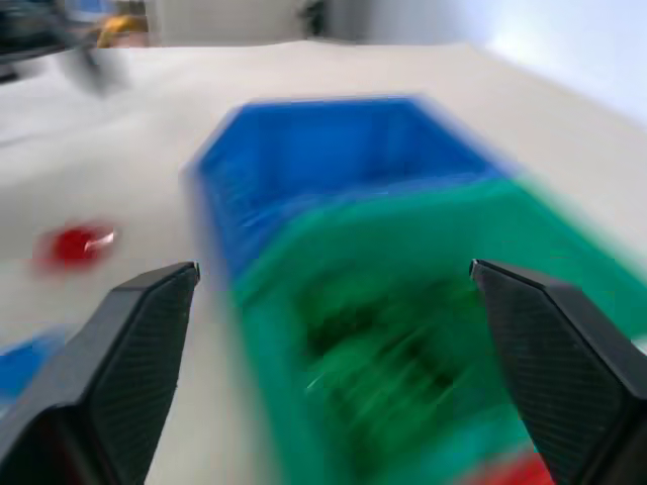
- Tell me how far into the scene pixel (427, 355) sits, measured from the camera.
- It's about 7.7 inches away.
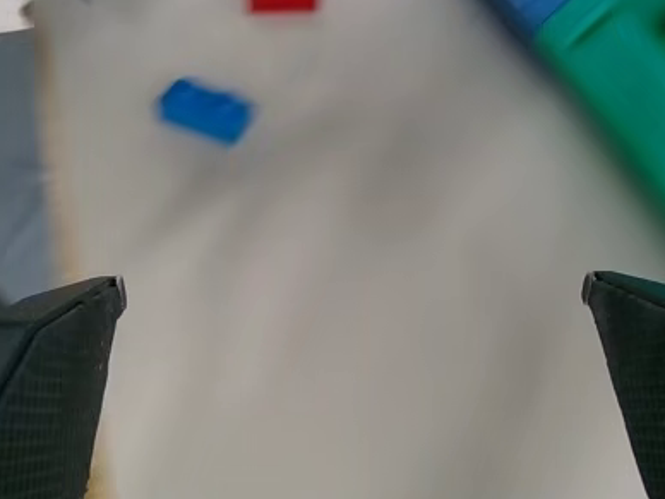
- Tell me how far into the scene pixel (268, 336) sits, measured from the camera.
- It's about 7.8 inches away.
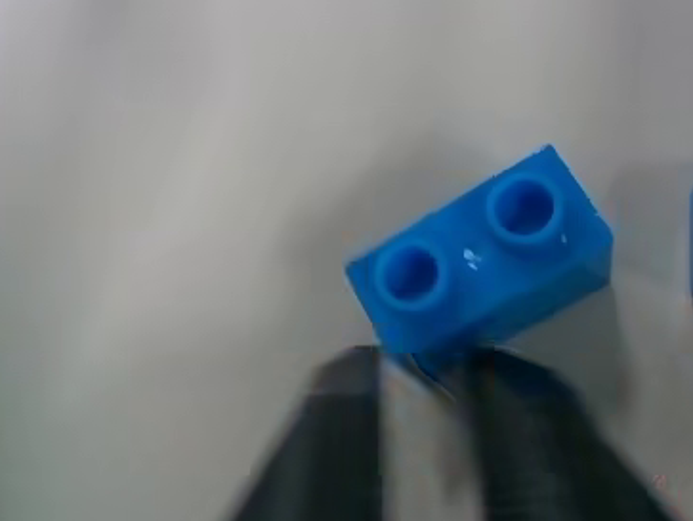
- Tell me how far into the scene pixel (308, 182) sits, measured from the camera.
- It's about 5.2 inches away.
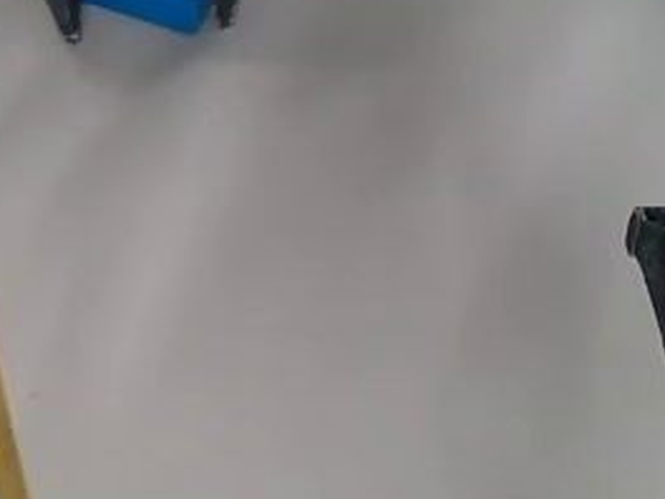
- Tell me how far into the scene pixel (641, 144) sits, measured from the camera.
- It's about 8.8 inches away.
